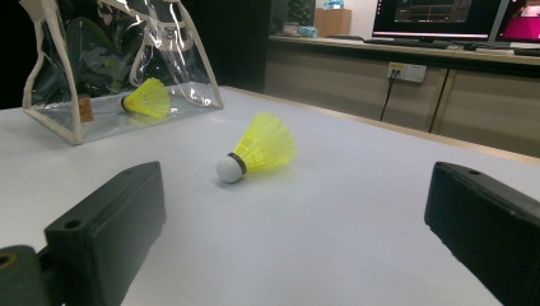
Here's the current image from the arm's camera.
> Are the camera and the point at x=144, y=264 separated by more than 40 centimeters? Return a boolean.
False
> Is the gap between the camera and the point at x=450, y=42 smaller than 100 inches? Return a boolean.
True
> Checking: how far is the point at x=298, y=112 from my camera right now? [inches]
19.8
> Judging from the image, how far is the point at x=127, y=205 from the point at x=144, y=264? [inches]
5.5
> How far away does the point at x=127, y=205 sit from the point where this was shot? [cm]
6.8
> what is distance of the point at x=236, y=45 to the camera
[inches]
47.3
